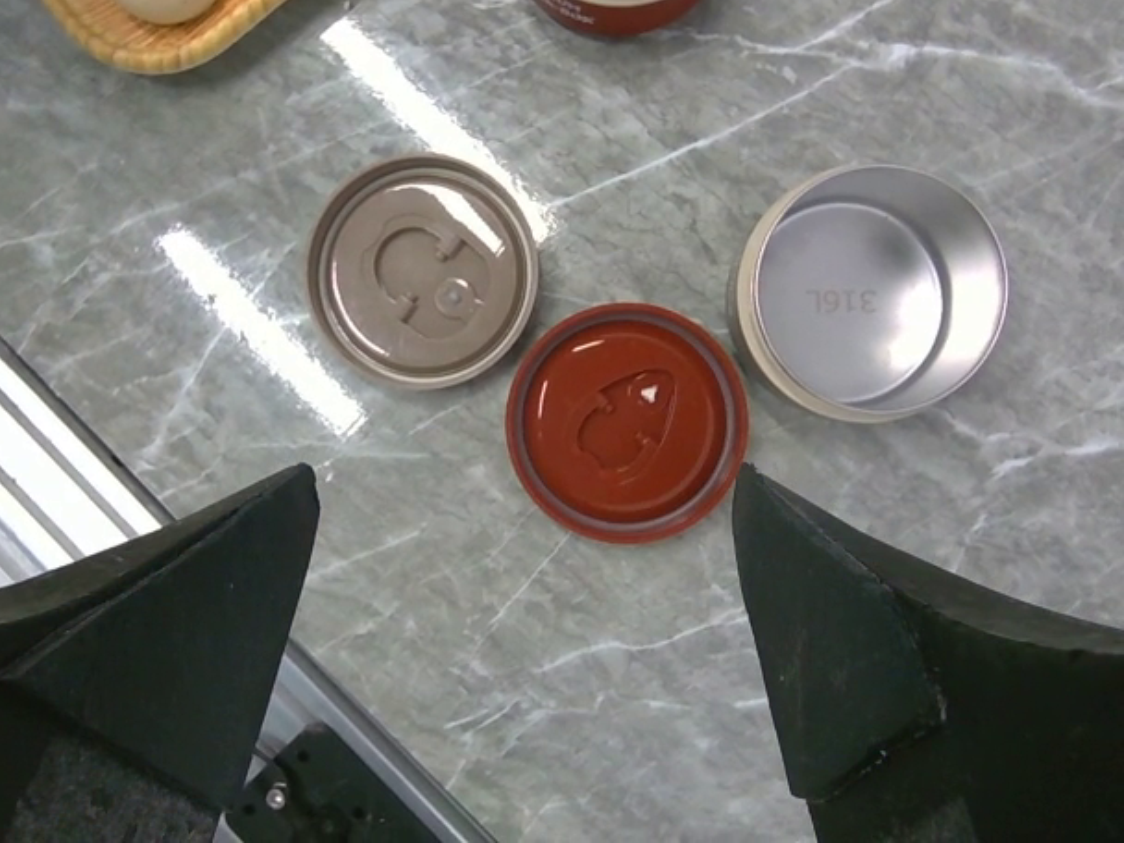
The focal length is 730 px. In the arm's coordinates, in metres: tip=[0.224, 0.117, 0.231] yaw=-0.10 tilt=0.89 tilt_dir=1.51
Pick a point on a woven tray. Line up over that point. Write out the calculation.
Woven tray: pixel (135, 47)
Going straight down, the gripper lands at: (560, 438)
Error right in the image ~ -0.212 m
Error up in the image ~ 0.195 m
Image right, in the arm's axes = (cos(yaw), sin(yaw)) = (cos(-0.10), sin(-0.10)) = (0.995, -0.100)
Image up, in the arm's axes = (-sin(yaw), cos(yaw)) = (0.100, 0.995)
Move = error right * image right + error up * image up = -0.212 * (0.995, -0.100) + 0.195 * (0.100, 0.995) = (-0.191, 0.215) m
Target = tip + move = (0.224, 0.117) + (-0.191, 0.215) = (0.033, 0.332) m
Length of the move = sqrt((-0.191)**2 + 0.215**2) = 0.288 m
Lined up before the move (within 0.02 m)? 0.288 >= 0.02, so no
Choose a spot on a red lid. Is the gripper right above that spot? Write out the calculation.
Red lid: pixel (629, 418)
Going straight down, the gripper lands at: (560, 438)
Error right in the image ~ 0.034 m
Error up in the image ~ 0.009 m
Image right, in the arm's axes = (cos(yaw), sin(yaw)) = (cos(-0.10), sin(-0.10)) = (0.995, -0.100)
Image up, in the arm's axes = (-sin(yaw), cos(yaw)) = (0.100, 0.995)
Move = error right * image right + error up * image up = 0.034 * (0.995, -0.100) + 0.009 * (0.100, 0.995) = (0.035, 0.006) m
Target = tip + move = (0.224, 0.117) + (0.035, 0.006) = (0.259, 0.123) m
Length of the move = sqrt(0.035**2 + 0.006**2) = 0.036 m
Lined up (within 0.02 m)? 0.036 >= 0.02, so no
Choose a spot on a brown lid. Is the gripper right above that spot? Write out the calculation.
Brown lid: pixel (424, 256)
Going straight down, the gripper lands at: (560, 438)
Error right in the image ~ -0.071 m
Error up in the image ~ 0.092 m
Image right, in the arm's axes = (cos(yaw), sin(yaw)) = (cos(-0.10), sin(-0.10)) = (0.995, -0.100)
Image up, in the arm's axes = (-sin(yaw), cos(yaw)) = (0.100, 0.995)
Move = error right * image right + error up * image up = -0.071 * (0.995, -0.100) + 0.092 * (0.100, 0.995) = (-0.061, 0.099) m
Target = tip + move = (0.224, 0.117) + (-0.061, 0.099) = (0.163, 0.216) m
Length of the move = sqrt((-0.061)**2 + 0.099**2) = 0.116 m
Lined up (within 0.02 m)? 0.116 >= 0.02, so no
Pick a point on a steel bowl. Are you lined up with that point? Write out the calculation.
Steel bowl: pixel (871, 283)
Going straight down, the gripper lands at: (560, 438)
Error right in the image ~ 0.154 m
Error up in the image ~ 0.077 m
Image right, in the arm's axes = (cos(yaw), sin(yaw)) = (cos(-0.10), sin(-0.10)) = (0.995, -0.100)
Image up, in the arm's axes = (-sin(yaw), cos(yaw)) = (0.100, 0.995)
Move = error right * image right + error up * image up = 0.154 * (0.995, -0.100) + 0.077 * (0.100, 0.995) = (0.161, 0.061) m
Target = tip + move = (0.224, 0.117) + (0.161, 0.061) = (0.385, 0.178) m
Length of the move = sqrt(0.161**2 + 0.061**2) = 0.172 m
Lined up (within 0.02 m)? 0.172 >= 0.02, so no
